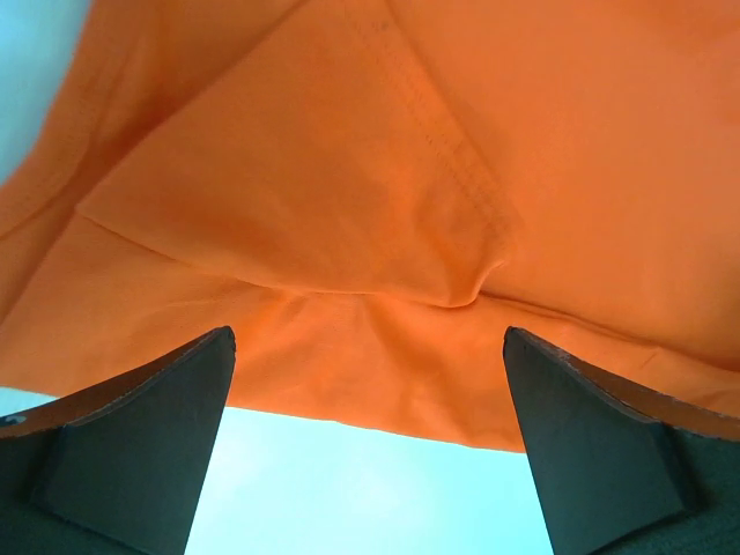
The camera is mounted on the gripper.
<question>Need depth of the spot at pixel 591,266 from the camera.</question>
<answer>28.8 centimetres.</answer>
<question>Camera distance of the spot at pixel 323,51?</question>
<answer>18.3 centimetres.</answer>
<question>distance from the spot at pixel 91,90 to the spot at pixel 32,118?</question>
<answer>2.3 centimetres.</answer>
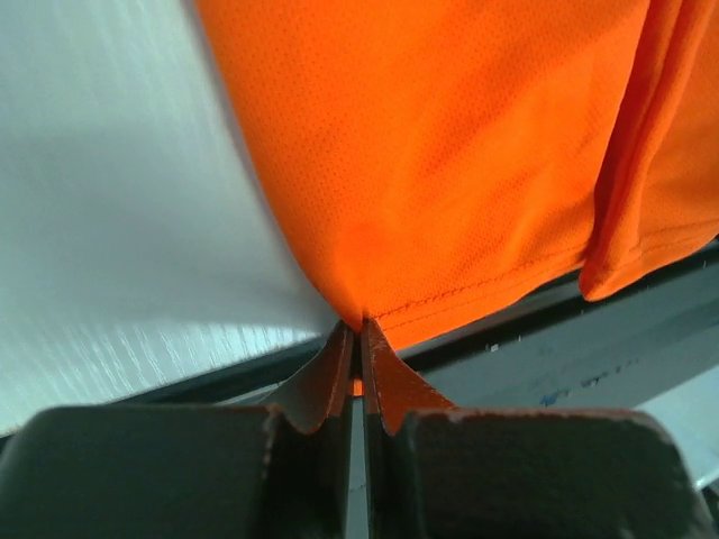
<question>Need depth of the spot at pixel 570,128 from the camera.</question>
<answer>13.5 centimetres.</answer>
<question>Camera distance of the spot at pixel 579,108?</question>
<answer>13.1 centimetres.</answer>
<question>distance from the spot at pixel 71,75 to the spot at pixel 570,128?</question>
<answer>13.1 centimetres.</answer>
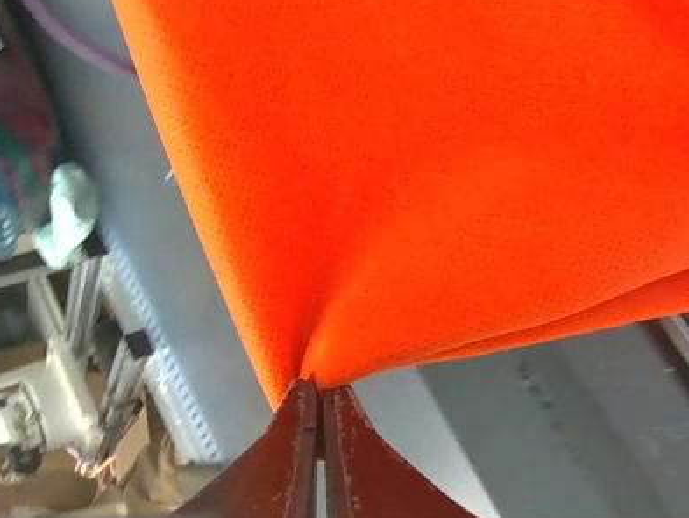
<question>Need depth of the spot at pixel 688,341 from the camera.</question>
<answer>23.8 centimetres.</answer>
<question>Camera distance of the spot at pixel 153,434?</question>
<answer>97.6 centimetres.</answer>
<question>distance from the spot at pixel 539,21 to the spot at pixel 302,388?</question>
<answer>10.4 centimetres.</answer>
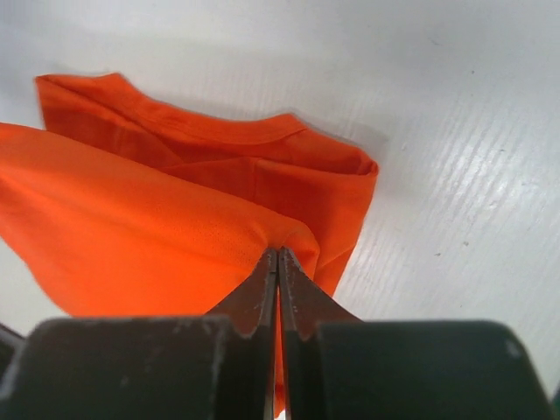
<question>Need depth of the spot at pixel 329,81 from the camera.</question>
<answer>19.9 centimetres.</answer>
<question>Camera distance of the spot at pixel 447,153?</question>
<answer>18.9 centimetres.</answer>
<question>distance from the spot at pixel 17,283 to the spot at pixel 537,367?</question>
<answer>45.7 centimetres.</answer>
